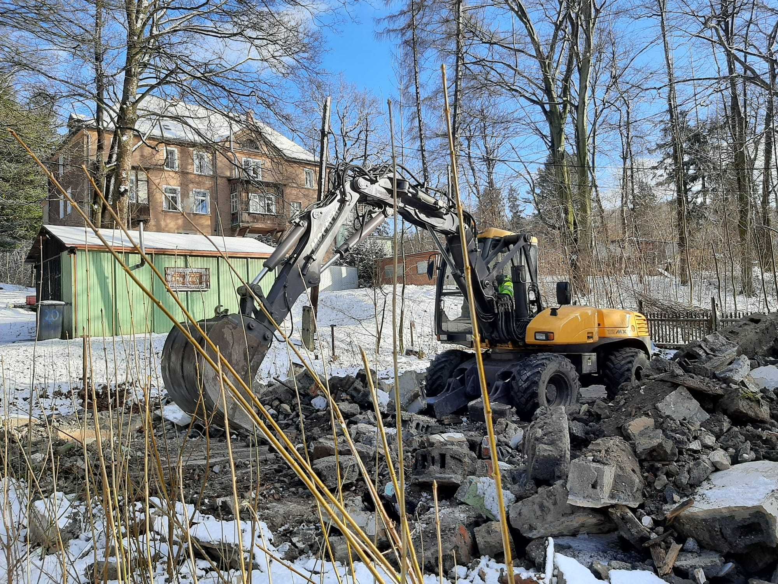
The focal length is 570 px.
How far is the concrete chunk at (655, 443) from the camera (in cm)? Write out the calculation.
Edges: (633, 448), (677, 448)
Physical size ≈ 30.4 cm
Size in the image = 677 − 633 = 44 px
Distance from the camera = focal length × physical size / size in the image = 570 × 30.4 / 44 = 393.8 cm
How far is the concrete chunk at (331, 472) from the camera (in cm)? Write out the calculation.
Edges: (312, 468), (358, 468)
Physical size ≈ 35.7 cm
Size in the image = 358 − 312 = 46 px
Distance from the camera = focal length × physical size / size in the image = 570 × 35.7 / 46 = 442.4 cm
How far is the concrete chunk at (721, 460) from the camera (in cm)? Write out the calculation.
Edges: (714, 450), (726, 469)
Physical size ≈ 15.6 cm
Size in the image = √((726 − 714)² + (469 − 450)²) = 22 px
Distance from the camera = focal length × physical size / size in the image = 570 × 15.6 / 22 = 404.2 cm
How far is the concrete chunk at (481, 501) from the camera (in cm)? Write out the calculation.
Edges: (462, 482), (506, 509)
Physical size ≈ 34.0 cm
Size in the image = √((506 − 462)² + (509 − 482)²) = 52 px
Distance from the camera = focal length × physical size / size in the image = 570 × 34.0 / 52 = 372.7 cm
